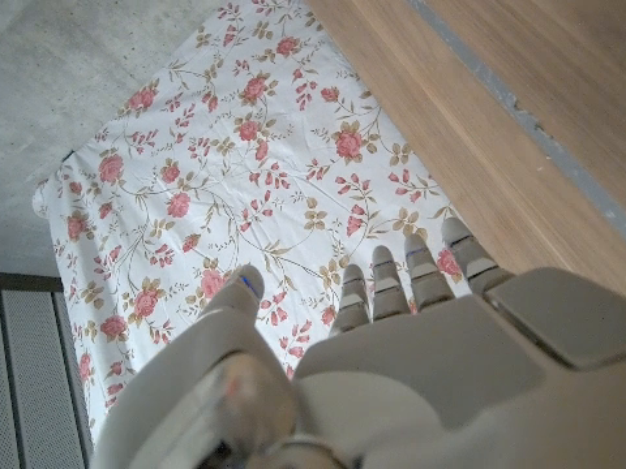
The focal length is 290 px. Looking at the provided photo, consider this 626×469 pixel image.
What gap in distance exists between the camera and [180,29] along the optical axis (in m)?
0.903

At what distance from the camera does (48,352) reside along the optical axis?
1292 mm

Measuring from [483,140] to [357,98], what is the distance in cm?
35.5

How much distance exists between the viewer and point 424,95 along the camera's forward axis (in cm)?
38.4

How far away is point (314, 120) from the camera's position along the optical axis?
2.087 feet

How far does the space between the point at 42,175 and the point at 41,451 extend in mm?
933

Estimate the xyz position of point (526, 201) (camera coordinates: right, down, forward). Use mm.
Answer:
(224, -32, 299)

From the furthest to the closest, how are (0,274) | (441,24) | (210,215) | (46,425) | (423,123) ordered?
(0,274), (46,425), (210,215), (423,123), (441,24)

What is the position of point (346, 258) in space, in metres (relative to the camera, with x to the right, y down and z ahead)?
(0.063, 0.042, 0.539)

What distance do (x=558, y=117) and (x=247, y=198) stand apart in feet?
1.777

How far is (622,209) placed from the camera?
0.656ft

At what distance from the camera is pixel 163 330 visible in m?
0.611

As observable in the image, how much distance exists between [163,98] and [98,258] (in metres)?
0.424

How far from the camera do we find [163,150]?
762 mm

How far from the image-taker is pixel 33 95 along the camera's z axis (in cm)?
85.6

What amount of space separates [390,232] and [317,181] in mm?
179

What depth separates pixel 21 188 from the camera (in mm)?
1054

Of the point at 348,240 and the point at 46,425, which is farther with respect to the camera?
the point at 46,425

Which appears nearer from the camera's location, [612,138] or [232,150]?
[612,138]

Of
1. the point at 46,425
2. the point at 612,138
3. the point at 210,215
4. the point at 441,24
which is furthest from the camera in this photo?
the point at 46,425

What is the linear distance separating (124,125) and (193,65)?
0.826ft

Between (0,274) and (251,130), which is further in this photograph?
(0,274)

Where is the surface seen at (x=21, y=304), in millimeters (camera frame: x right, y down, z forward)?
(-1291, 286, 1318)
